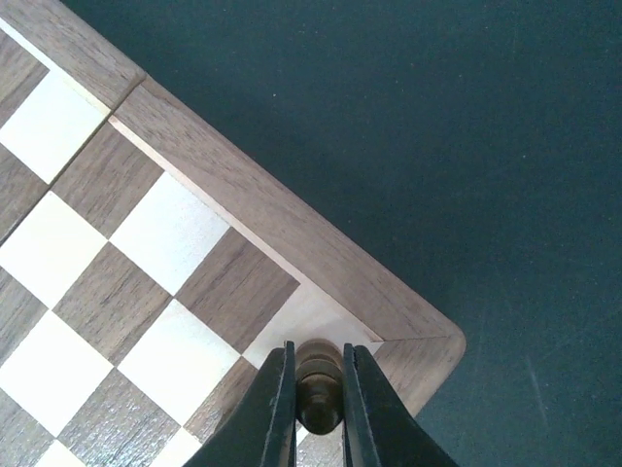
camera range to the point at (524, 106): 15 cm
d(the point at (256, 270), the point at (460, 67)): 12 cm
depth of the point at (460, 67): 15 cm
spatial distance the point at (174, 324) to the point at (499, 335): 12 cm
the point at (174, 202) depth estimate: 13 cm
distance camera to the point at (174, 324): 13 cm
